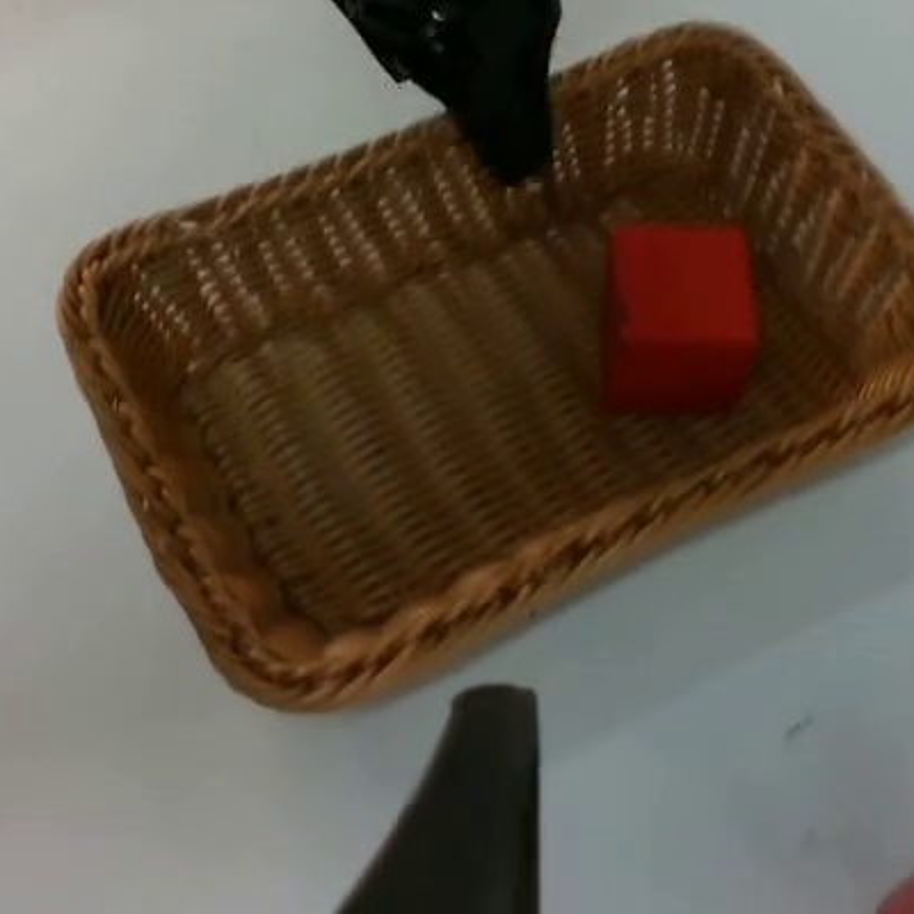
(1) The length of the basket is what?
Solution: 30 cm
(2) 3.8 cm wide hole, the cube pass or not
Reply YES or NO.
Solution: NO
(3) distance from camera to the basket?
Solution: 46 cm
